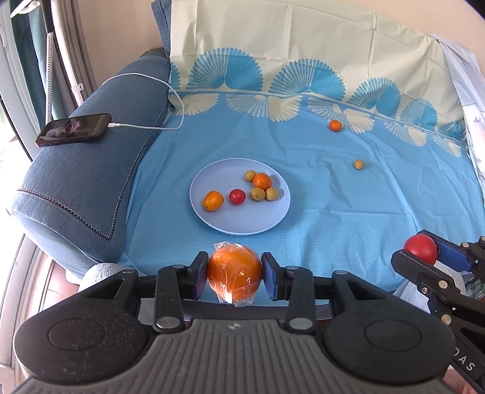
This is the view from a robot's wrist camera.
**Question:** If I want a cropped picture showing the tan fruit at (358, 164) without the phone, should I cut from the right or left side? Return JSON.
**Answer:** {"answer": "left"}

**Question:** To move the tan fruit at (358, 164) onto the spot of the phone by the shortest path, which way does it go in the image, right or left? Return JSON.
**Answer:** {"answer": "left"}

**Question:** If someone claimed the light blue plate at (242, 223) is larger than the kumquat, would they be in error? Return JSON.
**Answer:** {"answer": "no"}

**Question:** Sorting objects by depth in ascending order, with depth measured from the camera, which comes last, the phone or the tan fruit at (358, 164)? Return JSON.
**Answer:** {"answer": "the tan fruit"}

